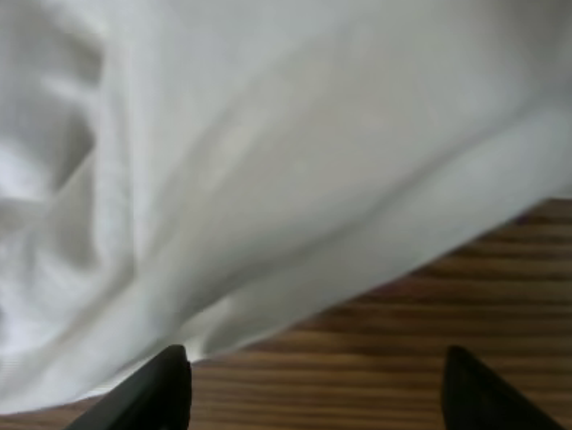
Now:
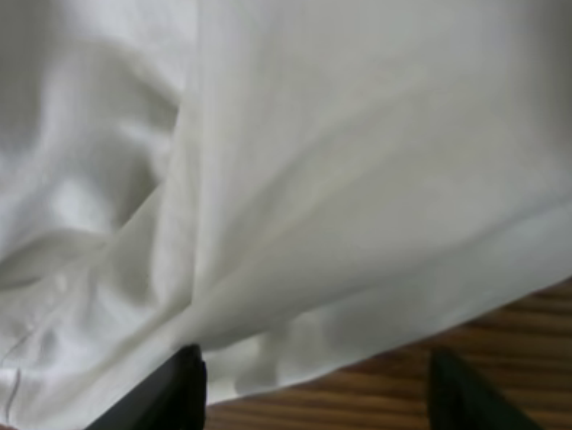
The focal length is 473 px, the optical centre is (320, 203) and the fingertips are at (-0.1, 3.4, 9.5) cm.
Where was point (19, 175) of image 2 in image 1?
out of view
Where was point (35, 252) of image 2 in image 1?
out of view
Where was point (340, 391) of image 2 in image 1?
[308, 350]
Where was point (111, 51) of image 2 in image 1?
[30, 3]
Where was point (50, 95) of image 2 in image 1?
out of view
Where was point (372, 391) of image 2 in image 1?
[339, 349]
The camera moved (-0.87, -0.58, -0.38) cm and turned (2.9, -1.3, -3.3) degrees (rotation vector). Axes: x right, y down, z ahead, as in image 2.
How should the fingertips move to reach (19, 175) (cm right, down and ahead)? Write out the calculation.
In image 1: out of view, so can't triangulate
Estimated depth ≈ 8.8 cm
Right of the camera = (x - centre x) · depth / focal length = (19 - 320) · 8.8 / 473 = -5.6 cm
Down from the camera = (y - centre y) · depth / focal length = (175 - 203) · 8.8 / 473 = -0.5 cm
From the fingertips = (right, down, depth) - fingertips = (-5.6, -0.5, 8.8) - (-0.1, 3.4, 9.5) = (-5.5, -3.9, -0.7) cm
Would the fingertips close on that exact spot? no
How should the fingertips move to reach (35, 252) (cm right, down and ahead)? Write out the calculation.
In image 1: out of view, so can't triangulate
Estimated depth ≈ 9.8 cm
Right of the camera = (x - centre x) · depth / focal length = (35 - 320) · 9.8 / 473 = -5.9 cm
Down from the camera = (y - centre y) · depth / focal length = (252 - 203) · 9.8 / 473 = 1.0 cm
From the fingertips = (right, down, depth) - fingertips = (-5.9, 1.0, 9.8) - (-0.1, 3.4, 9.5) = (-5.8, -2.4, 0.3) cm
Would the fingertips close on that exact spot? no
